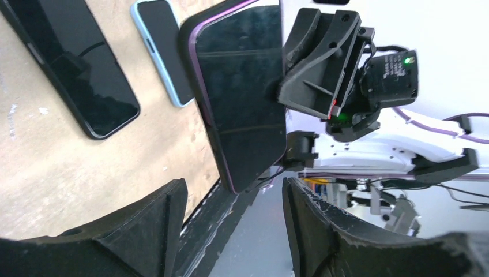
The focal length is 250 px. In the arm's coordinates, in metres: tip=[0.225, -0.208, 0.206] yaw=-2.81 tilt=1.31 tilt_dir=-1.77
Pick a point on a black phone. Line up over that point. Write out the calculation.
Black phone: at (75, 63)
Where the gripper would land: (58, 180)
Gap right in the image ≈ -0.005 m, after correcting for the viewing angle (in raw pixels, the point is right of the landing spot)
Gap up in the image ≈ 0.115 m
Image right, in the arm's axes = (cos(yaw), sin(yaw)) = (cos(-2.81), sin(-2.81)) = (-0.946, -0.326)
Image up, in the arm's axes = (-sin(yaw), cos(yaw)) = (0.326, -0.946)
Move = gap right × image right + gap up × image up = -0.005 × (-0.946, -0.326) + 0.115 × (0.326, -0.946) = (0.042, -0.107) m
Target = tip + move = (0.225, -0.208) + (0.042, -0.107) = (0.267, -0.315) m
Distance to move = √(0.042² + (-0.107)²) = 0.115 m
Already lined up (within 0.02 m)? 0.115 ≥ 0.02, so no
